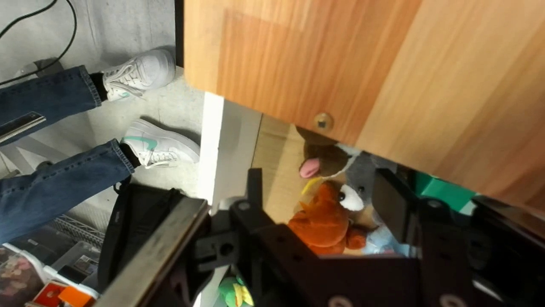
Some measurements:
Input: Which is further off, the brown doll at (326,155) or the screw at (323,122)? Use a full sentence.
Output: Between the brown doll at (326,155) and the screw at (323,122), the one lying at greater depth is the brown doll.
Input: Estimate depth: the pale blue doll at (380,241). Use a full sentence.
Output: The depth of the pale blue doll at (380,241) is 263 mm.
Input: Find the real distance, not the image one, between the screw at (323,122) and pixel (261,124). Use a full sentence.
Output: In the real scene, the screw at (323,122) and pixel (261,124) are separated by 130 mm, point to point.
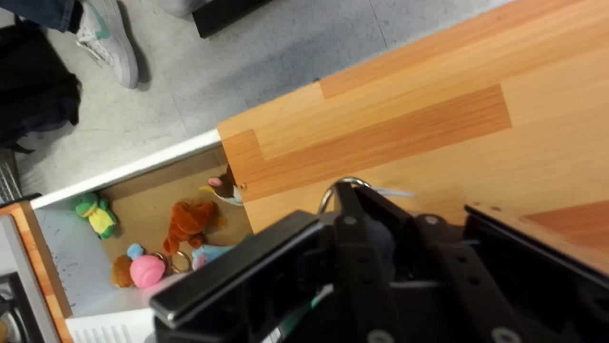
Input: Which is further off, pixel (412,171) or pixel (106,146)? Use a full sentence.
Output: Between pixel (412,171) and pixel (106,146), the one lying at greater depth is pixel (106,146).
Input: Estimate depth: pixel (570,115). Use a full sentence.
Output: The depth of pixel (570,115) is 223 mm.
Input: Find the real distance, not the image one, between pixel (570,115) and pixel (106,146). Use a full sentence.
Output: In the real scene, pixel (570,115) and pixel (106,146) are separated by 1271 mm, point to point.
